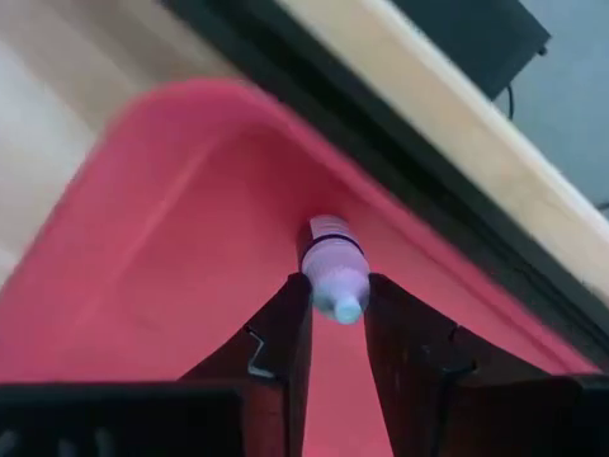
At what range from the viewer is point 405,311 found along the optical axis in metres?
0.085

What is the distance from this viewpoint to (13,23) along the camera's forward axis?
0.120 metres

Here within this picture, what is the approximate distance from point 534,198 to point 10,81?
172 mm

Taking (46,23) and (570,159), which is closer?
(46,23)

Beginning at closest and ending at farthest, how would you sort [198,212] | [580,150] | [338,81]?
[338,81] → [198,212] → [580,150]

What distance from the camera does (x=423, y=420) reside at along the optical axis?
7.2 centimetres

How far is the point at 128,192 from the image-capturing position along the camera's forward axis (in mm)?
135

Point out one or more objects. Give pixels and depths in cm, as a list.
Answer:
- small pinkish-white food coloring bottle [334, 269]: 10.1 cm

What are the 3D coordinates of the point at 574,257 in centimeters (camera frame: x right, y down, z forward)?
(9.6, 1.0, 14.6)

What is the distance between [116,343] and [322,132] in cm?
10.7

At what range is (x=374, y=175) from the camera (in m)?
0.127

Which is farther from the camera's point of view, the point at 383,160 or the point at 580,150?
the point at 580,150

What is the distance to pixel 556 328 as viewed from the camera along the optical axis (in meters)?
0.145

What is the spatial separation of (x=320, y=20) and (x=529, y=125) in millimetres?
1044

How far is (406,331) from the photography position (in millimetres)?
78

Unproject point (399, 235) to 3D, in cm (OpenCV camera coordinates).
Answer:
(3.3, 0.2, 14.2)

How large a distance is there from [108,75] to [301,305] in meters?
0.094

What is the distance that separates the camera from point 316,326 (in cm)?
15.3
